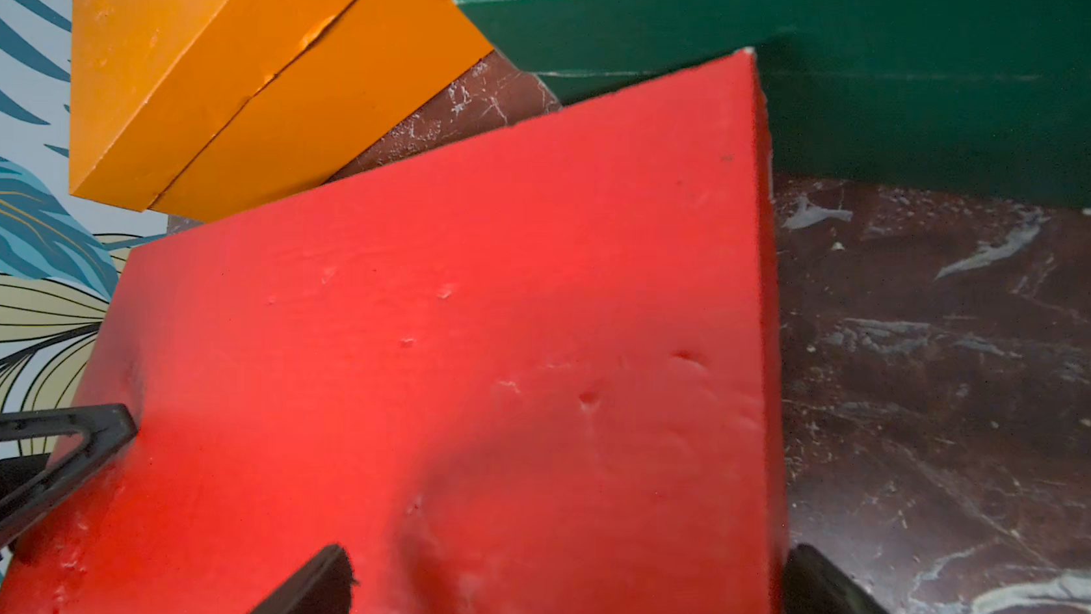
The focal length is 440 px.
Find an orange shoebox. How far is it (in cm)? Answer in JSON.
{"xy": [259, 51], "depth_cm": 24.6}
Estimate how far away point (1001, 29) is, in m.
0.091
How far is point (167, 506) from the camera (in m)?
0.173
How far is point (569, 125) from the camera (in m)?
0.118
